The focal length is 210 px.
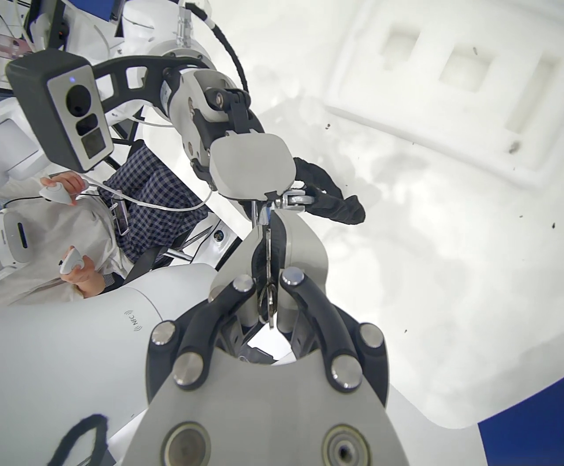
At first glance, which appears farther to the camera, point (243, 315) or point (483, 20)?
point (483, 20)

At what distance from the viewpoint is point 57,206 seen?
2.076 ft

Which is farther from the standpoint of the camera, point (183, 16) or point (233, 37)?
point (233, 37)

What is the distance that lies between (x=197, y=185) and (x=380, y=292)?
46.3 cm

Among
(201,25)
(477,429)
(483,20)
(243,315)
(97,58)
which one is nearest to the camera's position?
(243,315)

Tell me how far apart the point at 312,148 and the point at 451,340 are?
0.405 meters

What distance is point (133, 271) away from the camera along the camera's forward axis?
68.4 centimetres

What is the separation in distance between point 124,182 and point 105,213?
142mm

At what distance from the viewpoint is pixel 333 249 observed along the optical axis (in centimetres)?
39.5

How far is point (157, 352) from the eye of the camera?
6.1cm

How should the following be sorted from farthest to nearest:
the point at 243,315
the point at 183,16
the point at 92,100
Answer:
the point at 183,16, the point at 92,100, the point at 243,315

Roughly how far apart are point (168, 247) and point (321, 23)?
2.444 feet

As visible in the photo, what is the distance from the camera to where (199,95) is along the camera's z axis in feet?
0.478

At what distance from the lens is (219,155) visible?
0.128m

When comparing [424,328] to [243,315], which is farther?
[424,328]

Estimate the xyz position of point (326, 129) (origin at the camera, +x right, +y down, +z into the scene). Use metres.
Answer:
(0.088, -0.163, 0.362)

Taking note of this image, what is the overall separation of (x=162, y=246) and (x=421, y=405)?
0.790 m

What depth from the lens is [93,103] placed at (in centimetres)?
12.5

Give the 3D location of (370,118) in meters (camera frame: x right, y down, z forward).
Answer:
(0.139, -0.152, 0.300)

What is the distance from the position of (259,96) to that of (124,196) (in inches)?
23.37

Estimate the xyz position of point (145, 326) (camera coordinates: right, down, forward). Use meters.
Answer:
(-0.210, 0.167, 0.328)

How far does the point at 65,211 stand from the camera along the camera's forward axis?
646 millimetres

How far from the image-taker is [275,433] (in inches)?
1.82
